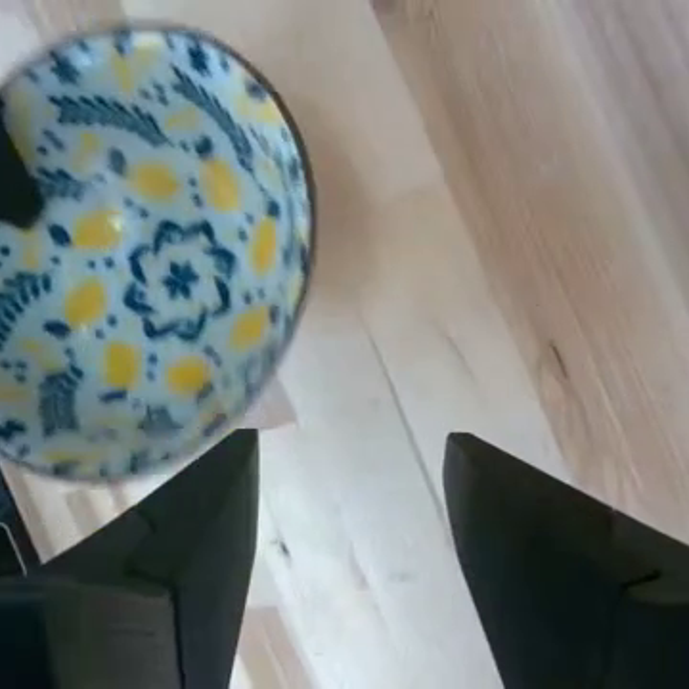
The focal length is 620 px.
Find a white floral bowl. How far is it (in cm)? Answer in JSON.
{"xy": [113, 312], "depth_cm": 20.3}
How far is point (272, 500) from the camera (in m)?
0.249
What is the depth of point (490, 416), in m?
0.188
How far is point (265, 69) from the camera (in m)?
0.204
